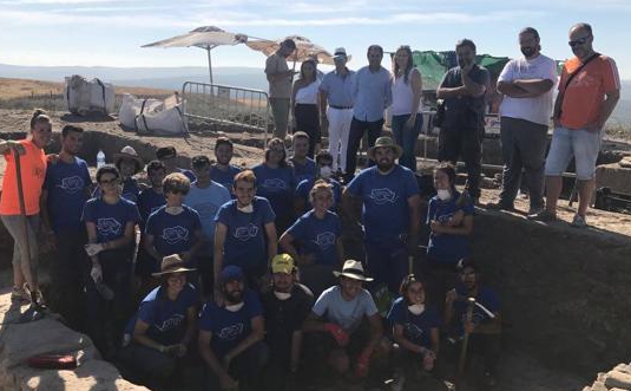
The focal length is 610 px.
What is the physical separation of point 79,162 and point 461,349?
4265mm

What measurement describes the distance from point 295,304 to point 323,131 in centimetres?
1008

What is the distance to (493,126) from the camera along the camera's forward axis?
1497cm

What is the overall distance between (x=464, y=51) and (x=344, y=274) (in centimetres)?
286

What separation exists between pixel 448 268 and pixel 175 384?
297cm

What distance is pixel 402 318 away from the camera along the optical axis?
5.85 meters

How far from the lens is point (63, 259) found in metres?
5.95

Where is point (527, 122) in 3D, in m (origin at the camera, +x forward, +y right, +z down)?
(6.59, 2.27, -0.78)

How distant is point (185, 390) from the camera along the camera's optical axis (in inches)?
218

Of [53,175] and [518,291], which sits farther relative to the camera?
[518,291]

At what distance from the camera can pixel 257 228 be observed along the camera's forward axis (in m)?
5.90

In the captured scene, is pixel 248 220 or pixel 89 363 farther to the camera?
pixel 248 220

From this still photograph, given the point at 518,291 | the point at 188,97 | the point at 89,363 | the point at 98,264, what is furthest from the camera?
the point at 188,97

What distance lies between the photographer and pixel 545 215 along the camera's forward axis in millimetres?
6775

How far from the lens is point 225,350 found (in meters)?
5.41

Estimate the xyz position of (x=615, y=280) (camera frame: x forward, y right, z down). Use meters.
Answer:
(6.27, 3.06, 0.87)

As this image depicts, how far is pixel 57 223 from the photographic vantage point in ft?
19.2

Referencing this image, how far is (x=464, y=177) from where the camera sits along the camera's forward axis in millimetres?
11444

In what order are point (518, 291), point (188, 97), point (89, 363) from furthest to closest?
1. point (188, 97)
2. point (518, 291)
3. point (89, 363)

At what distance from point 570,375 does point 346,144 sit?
4064 mm

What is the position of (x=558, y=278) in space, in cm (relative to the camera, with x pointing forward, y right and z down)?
(663, 263, 89)

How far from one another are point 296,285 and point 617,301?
3329mm
